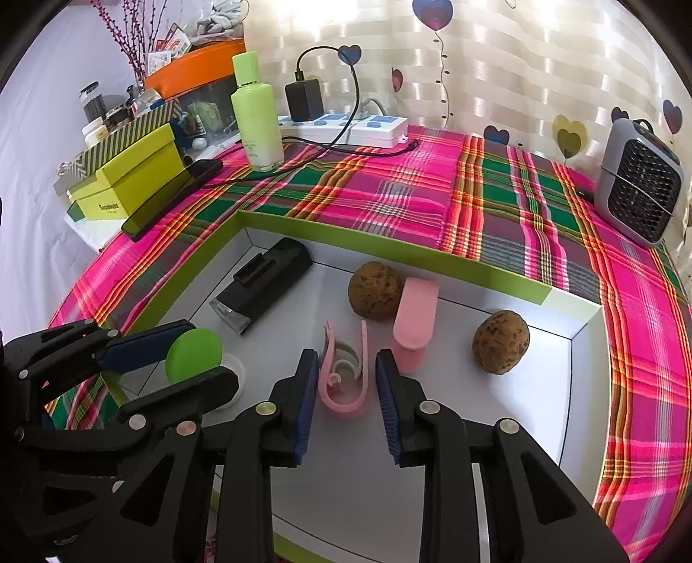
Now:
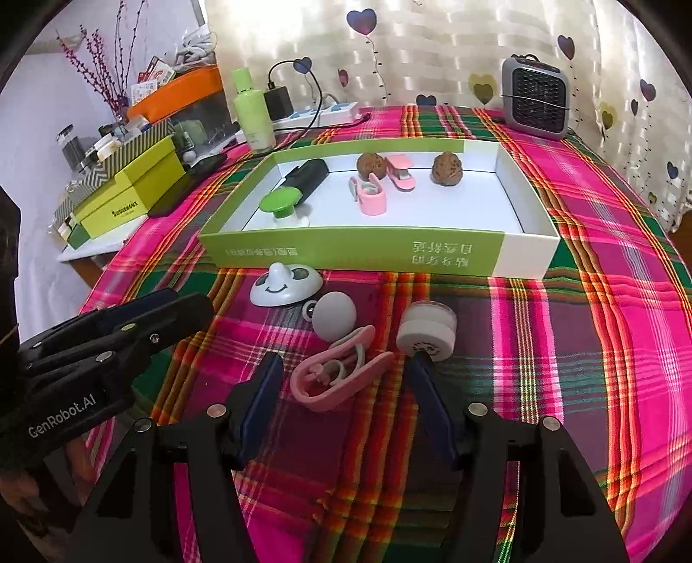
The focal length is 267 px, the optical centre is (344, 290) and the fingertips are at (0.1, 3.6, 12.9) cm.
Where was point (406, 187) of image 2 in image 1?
[416, 345]
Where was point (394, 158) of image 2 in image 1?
[415, 282]
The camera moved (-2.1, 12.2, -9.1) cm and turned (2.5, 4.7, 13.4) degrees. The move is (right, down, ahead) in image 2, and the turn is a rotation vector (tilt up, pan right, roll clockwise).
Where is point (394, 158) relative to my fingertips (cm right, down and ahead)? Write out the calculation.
In image 1: (415, 282)
Lens distortion: too large to triangulate
Estimated depth ≈ 21.7 cm
Right of the camera ≈ 4.6 cm
Down from the camera ≈ -12.0 cm
From the fingertips = (right, down, depth) − fingertips = (4.6, -12.0, 21.7) − (0.1, 3.6, 12.9) = (4.5, -15.6, 8.8) cm
If I closed now, would that point be between the fingertips? no
